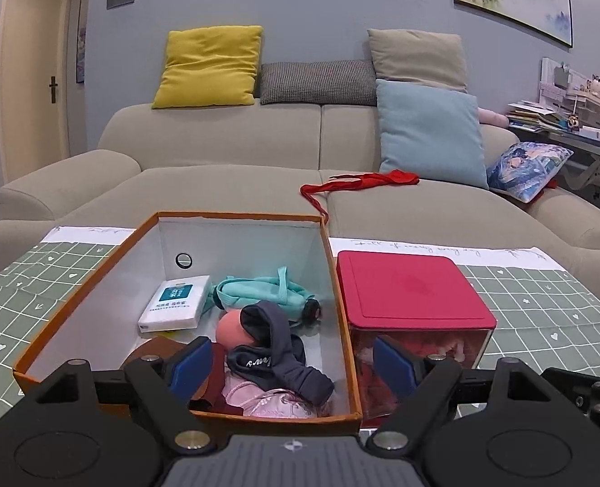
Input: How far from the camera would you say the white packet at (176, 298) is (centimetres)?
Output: Maybe 36.2 centimetres.
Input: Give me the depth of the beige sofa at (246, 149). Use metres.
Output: About 1.241 metres from the camera.
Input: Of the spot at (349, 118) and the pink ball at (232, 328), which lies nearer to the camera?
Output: the pink ball at (232, 328)
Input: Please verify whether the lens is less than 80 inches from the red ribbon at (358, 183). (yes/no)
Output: yes
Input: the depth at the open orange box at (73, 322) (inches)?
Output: 8.4 inches from the camera.
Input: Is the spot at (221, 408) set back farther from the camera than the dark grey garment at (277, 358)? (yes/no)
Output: no
